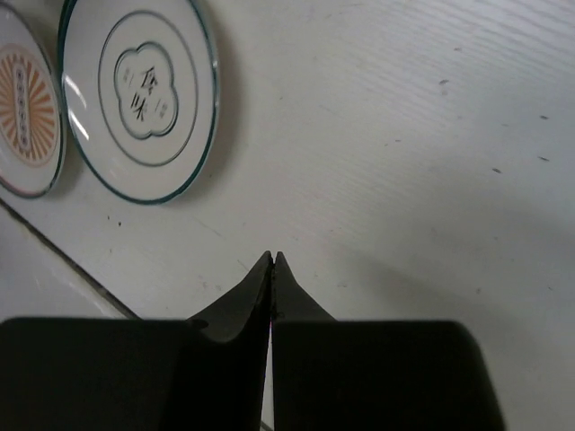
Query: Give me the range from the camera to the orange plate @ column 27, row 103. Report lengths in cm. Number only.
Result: 37.5
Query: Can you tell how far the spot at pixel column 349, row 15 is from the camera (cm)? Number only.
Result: 21.0
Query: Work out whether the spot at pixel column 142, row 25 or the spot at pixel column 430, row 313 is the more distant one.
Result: spot at pixel column 142, row 25
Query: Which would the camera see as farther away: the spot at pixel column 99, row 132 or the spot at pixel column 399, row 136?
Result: spot at pixel column 99, row 132
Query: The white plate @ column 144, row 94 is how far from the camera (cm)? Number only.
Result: 30.1
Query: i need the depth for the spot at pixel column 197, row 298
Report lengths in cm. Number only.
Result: 34.0
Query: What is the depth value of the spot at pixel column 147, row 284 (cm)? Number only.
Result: 37.0
